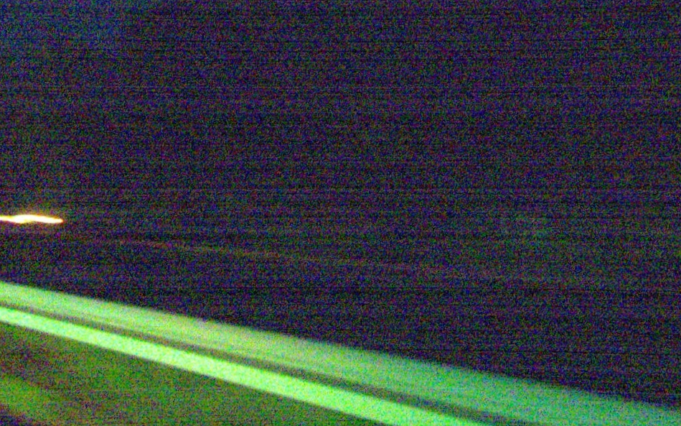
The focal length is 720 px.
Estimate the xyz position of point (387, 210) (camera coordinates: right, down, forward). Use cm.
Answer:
(207, -13, 3158)

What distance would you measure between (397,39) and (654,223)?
1375cm

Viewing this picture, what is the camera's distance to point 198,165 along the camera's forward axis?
41.0 m

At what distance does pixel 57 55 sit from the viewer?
55.6 m

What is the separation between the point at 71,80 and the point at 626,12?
42.4 metres

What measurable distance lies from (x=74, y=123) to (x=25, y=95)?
11.7 meters

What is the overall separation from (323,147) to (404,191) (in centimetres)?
543

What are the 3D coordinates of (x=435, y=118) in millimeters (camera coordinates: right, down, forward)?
(4208, -4088, 31484)

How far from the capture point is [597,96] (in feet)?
82.8

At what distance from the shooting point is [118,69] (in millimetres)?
48951

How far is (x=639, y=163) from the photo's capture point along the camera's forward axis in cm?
2525

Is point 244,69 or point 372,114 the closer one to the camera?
point 372,114

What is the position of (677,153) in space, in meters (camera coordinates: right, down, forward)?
(11.70, -2.02, 25.00)

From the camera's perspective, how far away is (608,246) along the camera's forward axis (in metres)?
22.4

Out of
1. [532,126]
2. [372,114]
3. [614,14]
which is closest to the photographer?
[614,14]

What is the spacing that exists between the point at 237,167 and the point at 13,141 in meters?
26.1

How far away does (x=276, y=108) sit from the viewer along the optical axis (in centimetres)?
4055

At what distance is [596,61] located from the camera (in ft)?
83.3

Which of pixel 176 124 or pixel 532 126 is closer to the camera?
pixel 532 126

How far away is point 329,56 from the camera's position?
33633 mm

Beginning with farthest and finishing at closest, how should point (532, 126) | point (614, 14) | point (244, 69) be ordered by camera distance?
point (244, 69) > point (532, 126) > point (614, 14)

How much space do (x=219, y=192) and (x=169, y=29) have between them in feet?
38.9

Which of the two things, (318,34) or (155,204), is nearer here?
(318,34)
